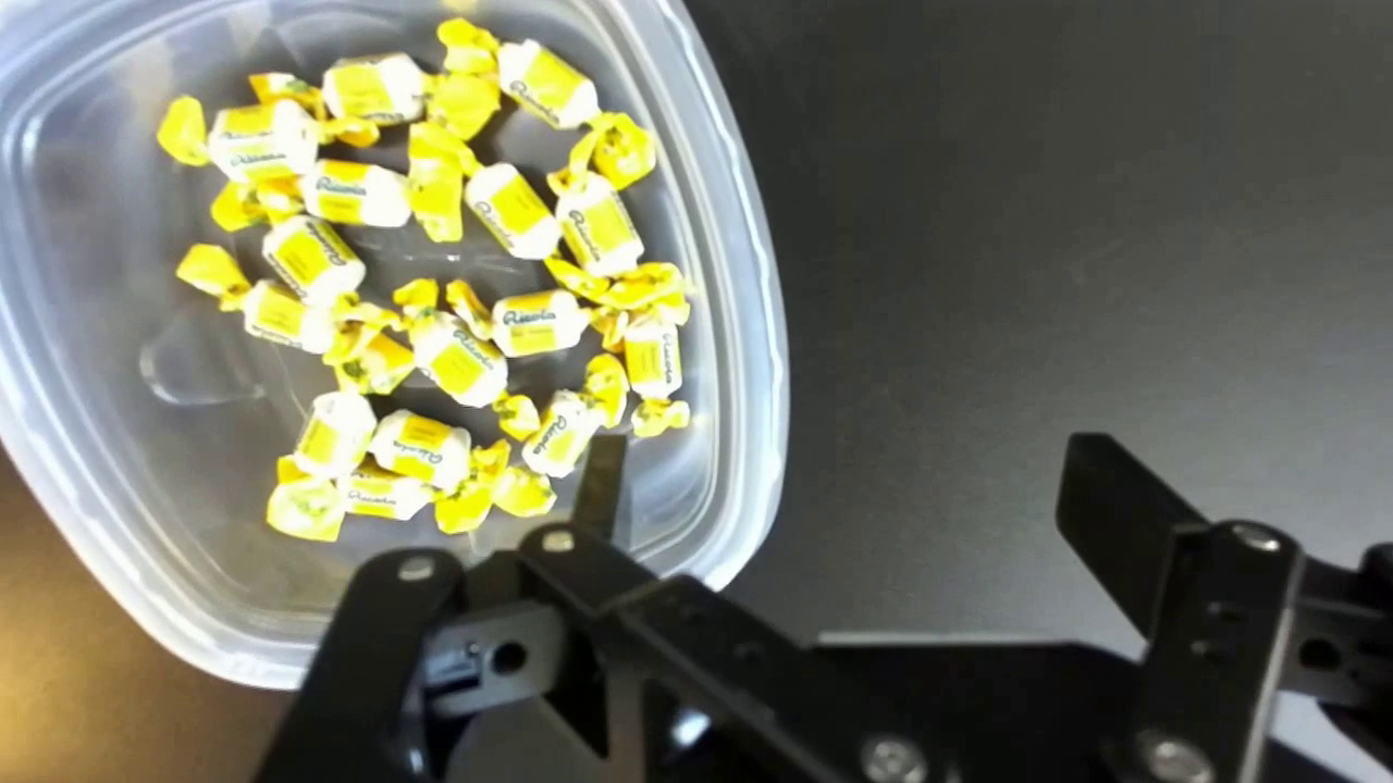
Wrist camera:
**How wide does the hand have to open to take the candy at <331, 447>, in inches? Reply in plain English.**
A grasp on the candy at <331, 447> requires a jaw opening of about 0.8in.

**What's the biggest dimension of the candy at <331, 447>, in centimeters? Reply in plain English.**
Measured along its longest side, the candy at <331, 447> is about 3.1cm.

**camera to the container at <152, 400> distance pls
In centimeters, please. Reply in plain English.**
The container at <152, 400> appears at a camera distance of 23.3cm.

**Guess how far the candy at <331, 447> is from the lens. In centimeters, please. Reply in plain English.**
The depth of the candy at <331, 447> is 25.3cm.

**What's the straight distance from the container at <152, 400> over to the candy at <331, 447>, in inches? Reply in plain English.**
The straight-line distance between the container at <152, 400> and the candy at <331, 447> is 1.9in.

